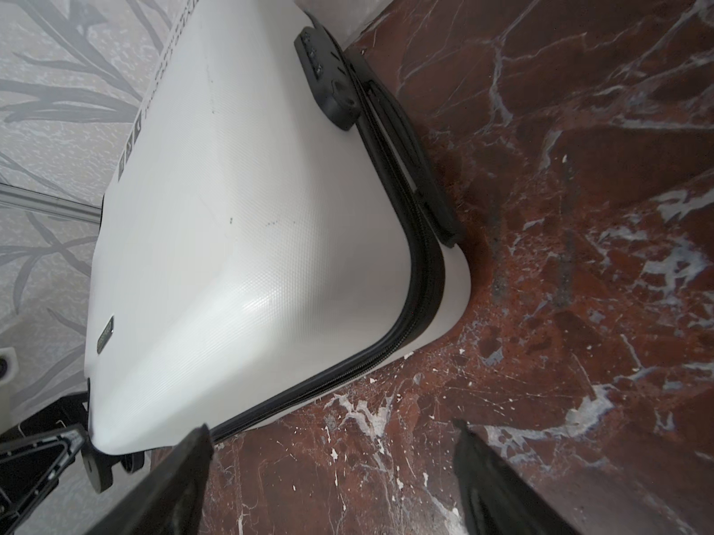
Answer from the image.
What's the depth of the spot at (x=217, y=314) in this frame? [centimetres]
13.8 centimetres
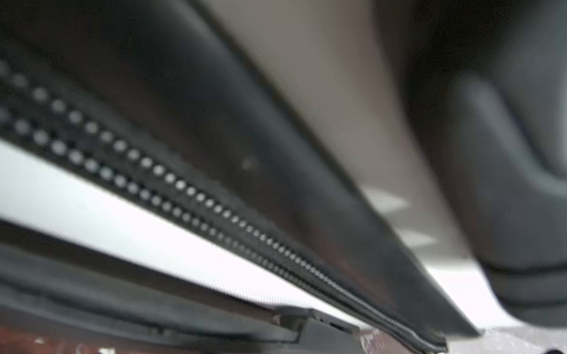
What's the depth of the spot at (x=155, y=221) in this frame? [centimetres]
5.3 centimetres
